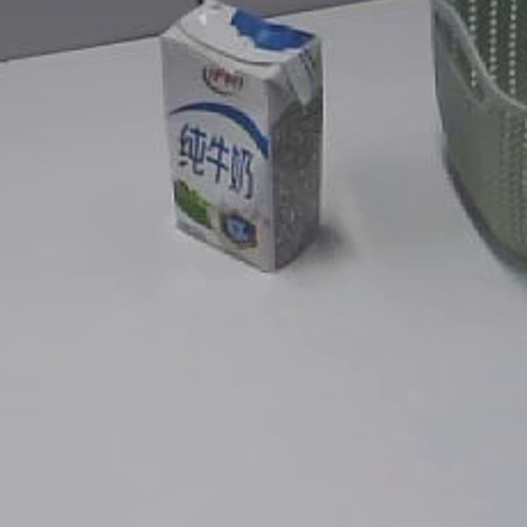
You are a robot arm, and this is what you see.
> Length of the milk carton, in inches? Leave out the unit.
5
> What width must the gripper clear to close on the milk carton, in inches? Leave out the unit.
3
